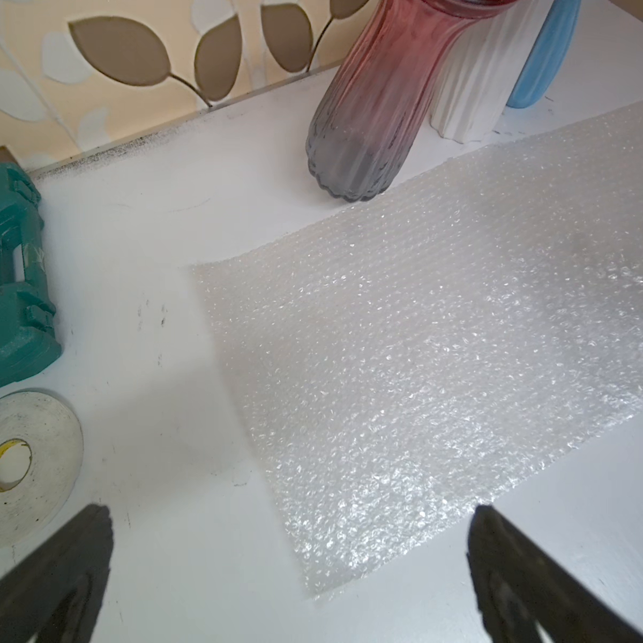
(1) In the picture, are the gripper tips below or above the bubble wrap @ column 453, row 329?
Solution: Below
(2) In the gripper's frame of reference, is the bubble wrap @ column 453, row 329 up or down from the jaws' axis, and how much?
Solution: Down 7.8cm
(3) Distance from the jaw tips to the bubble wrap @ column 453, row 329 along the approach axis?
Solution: 24.4cm
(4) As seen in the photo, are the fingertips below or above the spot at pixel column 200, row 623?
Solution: Above
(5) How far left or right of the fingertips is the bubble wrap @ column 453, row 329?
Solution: Right 16.0cm
